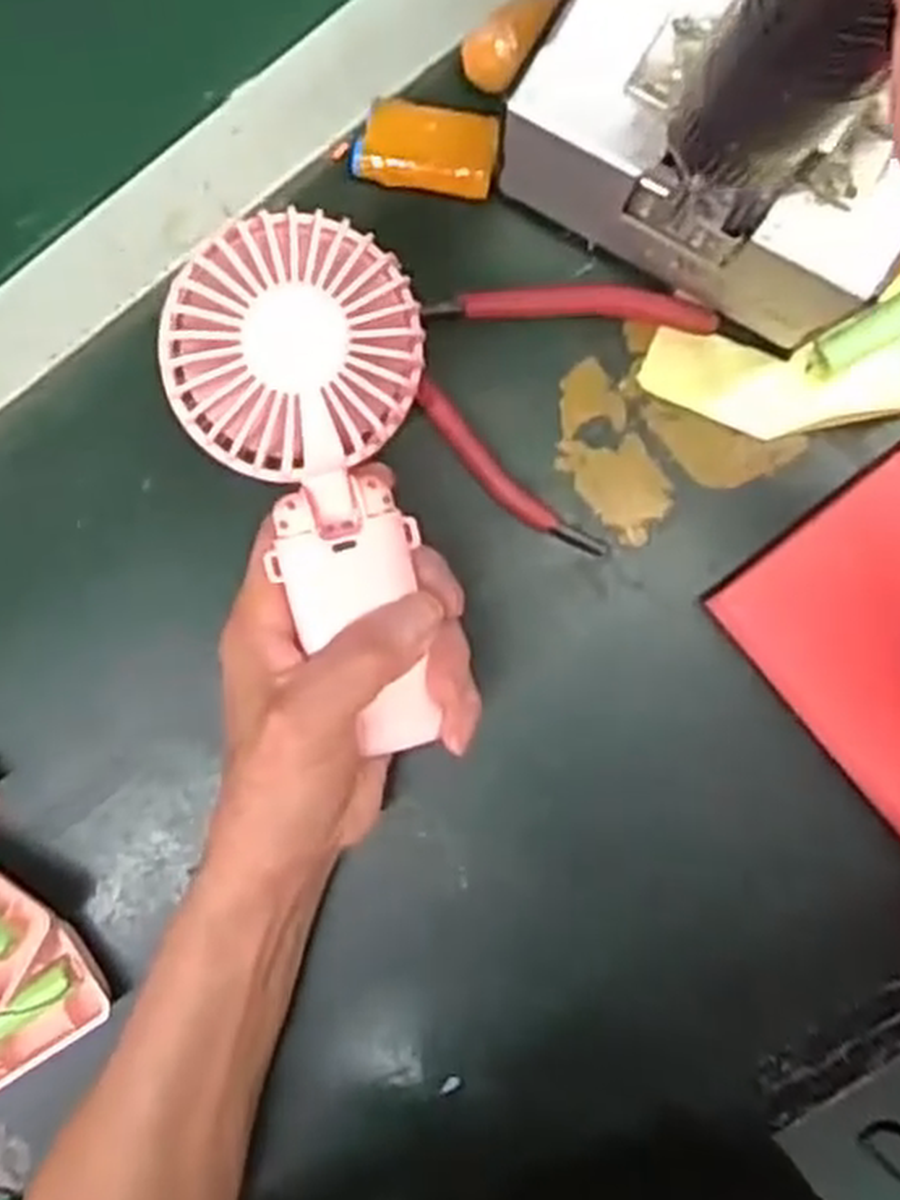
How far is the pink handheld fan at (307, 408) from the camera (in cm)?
35.7
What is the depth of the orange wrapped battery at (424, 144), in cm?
39.4
